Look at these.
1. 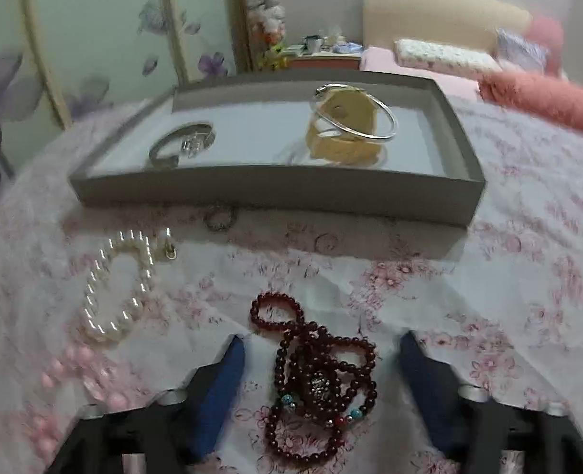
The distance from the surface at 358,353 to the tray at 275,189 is 101 millimetres.
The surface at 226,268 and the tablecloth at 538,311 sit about 171 millimetres from each other.
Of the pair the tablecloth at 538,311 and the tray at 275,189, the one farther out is the tray.
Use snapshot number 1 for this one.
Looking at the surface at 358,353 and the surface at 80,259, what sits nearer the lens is the surface at 358,353.
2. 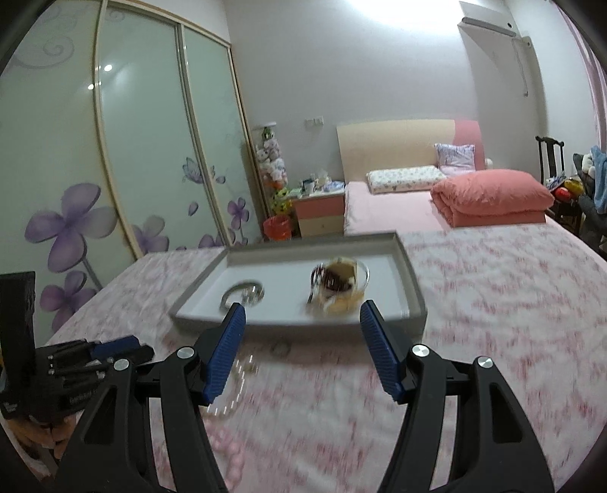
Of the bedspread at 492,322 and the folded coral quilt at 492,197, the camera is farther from the folded coral quilt.
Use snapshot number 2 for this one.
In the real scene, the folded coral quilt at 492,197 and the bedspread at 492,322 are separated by 1022 millimetres, point to point.
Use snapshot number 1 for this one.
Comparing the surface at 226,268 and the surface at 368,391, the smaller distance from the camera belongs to the surface at 368,391.
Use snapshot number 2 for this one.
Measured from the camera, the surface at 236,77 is 1898 millimetres away.
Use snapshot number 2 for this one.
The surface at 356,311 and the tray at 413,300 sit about 71 millimetres from each other.
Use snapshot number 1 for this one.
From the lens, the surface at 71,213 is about 230 millimetres away.
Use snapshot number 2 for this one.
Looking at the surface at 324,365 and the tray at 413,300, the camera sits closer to the surface at 324,365.
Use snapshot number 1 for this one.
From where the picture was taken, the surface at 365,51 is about 1585 millimetres away.
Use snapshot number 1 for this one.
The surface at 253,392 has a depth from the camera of 110 millimetres.
